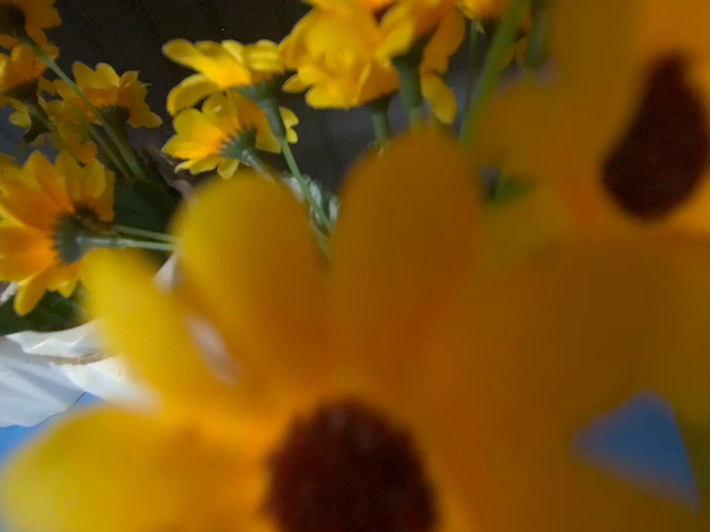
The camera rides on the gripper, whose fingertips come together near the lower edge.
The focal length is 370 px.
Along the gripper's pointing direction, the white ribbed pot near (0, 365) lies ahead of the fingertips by 7.7 centimeters.
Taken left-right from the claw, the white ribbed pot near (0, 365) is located 18.7 centimeters to the left.
